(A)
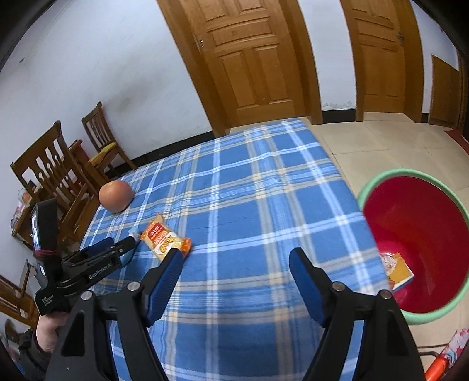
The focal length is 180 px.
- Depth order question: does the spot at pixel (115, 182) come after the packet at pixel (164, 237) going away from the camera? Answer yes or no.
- yes
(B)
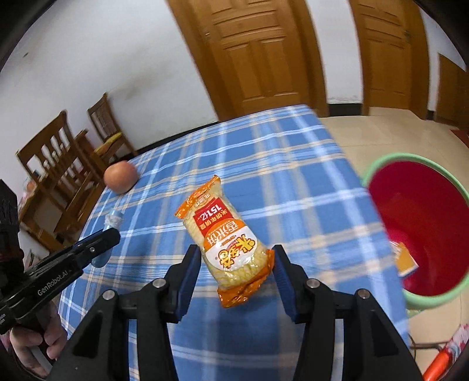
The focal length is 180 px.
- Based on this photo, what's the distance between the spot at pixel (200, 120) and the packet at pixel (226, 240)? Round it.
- 162 cm
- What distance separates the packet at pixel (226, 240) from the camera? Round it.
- 11 cm
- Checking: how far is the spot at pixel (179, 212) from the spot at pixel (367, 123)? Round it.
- 165 cm
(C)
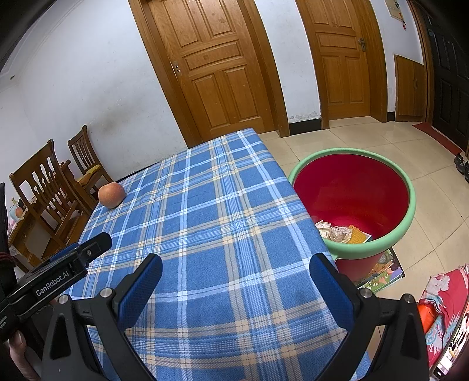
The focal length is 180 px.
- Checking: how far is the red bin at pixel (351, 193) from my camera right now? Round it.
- 38 cm
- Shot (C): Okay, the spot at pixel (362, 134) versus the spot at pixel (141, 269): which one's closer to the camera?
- the spot at pixel (141, 269)
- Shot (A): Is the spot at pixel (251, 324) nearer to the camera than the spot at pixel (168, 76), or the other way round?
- the spot at pixel (251, 324)
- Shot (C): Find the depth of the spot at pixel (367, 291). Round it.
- 6 cm
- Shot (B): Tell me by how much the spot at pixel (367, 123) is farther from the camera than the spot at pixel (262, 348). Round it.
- 99 cm
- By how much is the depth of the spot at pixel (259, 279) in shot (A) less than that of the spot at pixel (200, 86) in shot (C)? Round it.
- 127 cm
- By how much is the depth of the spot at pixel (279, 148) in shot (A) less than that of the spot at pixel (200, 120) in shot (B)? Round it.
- 121 cm
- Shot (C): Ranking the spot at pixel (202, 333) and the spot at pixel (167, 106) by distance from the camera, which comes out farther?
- the spot at pixel (167, 106)
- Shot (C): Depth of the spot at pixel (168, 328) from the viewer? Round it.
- 16 cm
